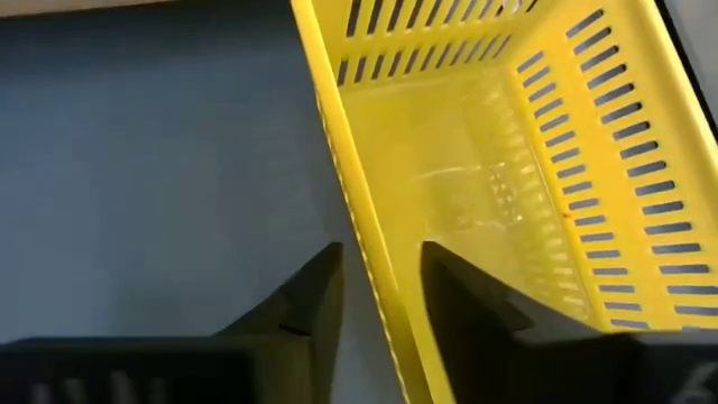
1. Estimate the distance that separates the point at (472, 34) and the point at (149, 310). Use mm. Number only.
149
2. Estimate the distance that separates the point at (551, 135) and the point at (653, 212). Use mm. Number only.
48
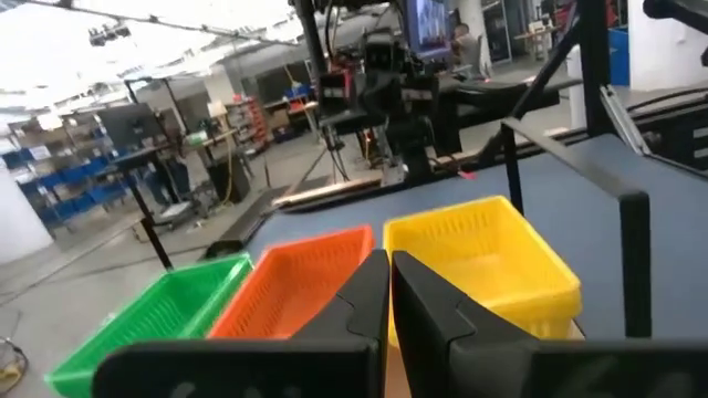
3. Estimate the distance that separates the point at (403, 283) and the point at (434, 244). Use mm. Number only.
326
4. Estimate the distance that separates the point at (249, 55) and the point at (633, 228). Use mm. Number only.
4250
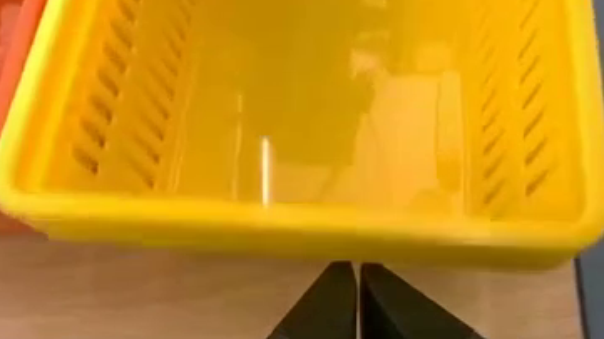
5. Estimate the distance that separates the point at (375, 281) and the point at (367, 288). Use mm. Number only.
3
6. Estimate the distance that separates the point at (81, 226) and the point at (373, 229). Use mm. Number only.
69
